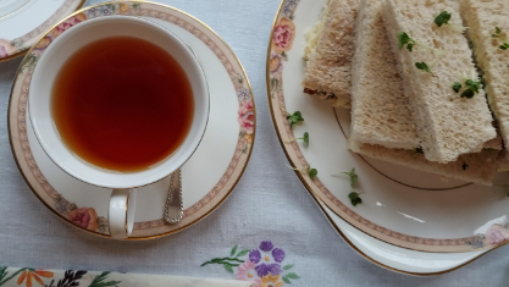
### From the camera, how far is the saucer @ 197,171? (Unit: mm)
The camera is 375 mm from the saucer @ 197,171.

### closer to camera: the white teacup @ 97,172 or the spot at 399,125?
The white teacup @ 97,172 is nearer the lens.

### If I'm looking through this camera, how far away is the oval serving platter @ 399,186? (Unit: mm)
Looks like 400 mm.

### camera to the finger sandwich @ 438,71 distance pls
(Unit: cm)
Maybe 37.5 cm.

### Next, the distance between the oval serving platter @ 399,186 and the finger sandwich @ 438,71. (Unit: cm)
My estimate is 7.8 cm.

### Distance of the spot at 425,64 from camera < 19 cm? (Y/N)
N

